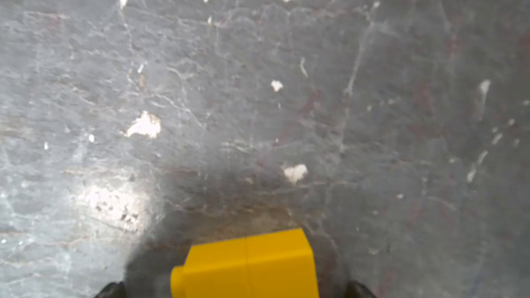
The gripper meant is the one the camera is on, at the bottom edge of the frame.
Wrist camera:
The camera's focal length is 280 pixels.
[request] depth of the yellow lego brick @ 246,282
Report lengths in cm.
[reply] The distance from the camera to the yellow lego brick @ 246,282 is 8.1 cm.
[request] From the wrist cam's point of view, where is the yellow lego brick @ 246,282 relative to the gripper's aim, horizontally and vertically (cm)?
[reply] The alignment correction needed for the yellow lego brick @ 246,282 in the gripper's own frame is 0.2 cm to the right and 1.7 cm up.
